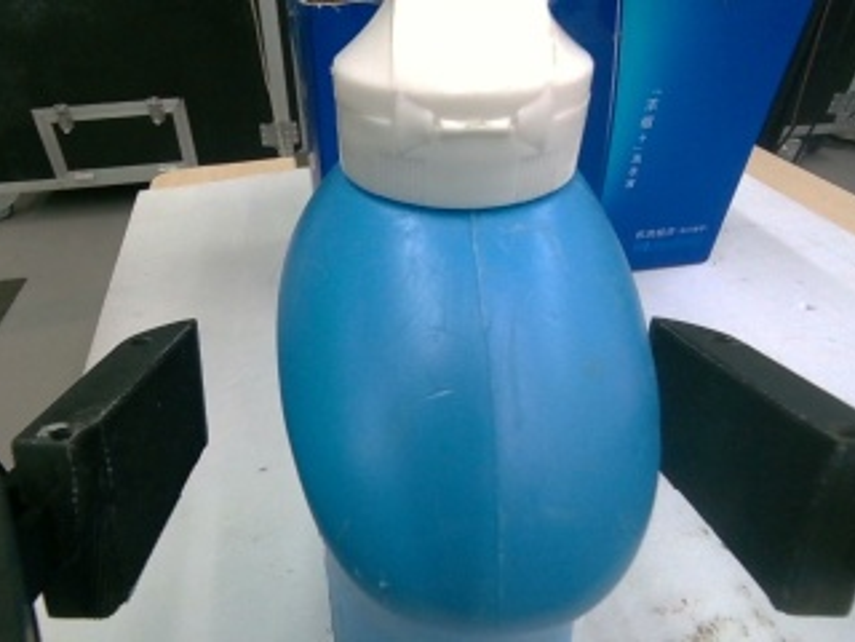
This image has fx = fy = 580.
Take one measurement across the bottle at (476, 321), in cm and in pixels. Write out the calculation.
Actual span ≈ 4.7 cm
Opposite edges: (279, 321), (645, 321)
Span in pixels = 645 − 279 = 366 px
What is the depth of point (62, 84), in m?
1.665
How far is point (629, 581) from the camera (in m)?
0.209
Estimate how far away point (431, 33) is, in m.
0.064
